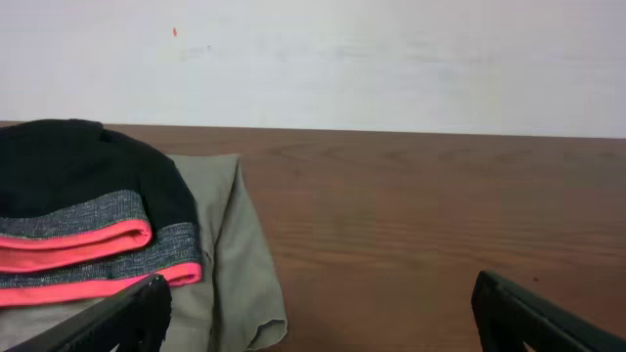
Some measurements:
Q1. How far does the surface at x=436, y=115 sit from the surface at x=516, y=208 (cm)? No need to be exact.
A1. around 26 centimetres

Q2. Tell me the distance from the camera to the surface at x=516, y=208. Use cm. No need to be exact.
A2. around 42 centimetres

Q3. Not the pixel distance, the real one: how far is the surface at x=565, y=236 from the surface at x=298, y=39 (cm)? No need to be exact.
A3. around 48 centimetres

Q4. which one closer to camera, the surface at x=82, y=151 or the surface at x=565, y=236?
A4. the surface at x=82, y=151

Q5. what depth is the surface at x=436, y=115 at
Use cm. No need to be exact.
A5. around 62 centimetres

Q6. Compute the depth of the surface at x=298, y=39 in camera coordinates. Use cm. No need to be exact.
A6. around 54 centimetres

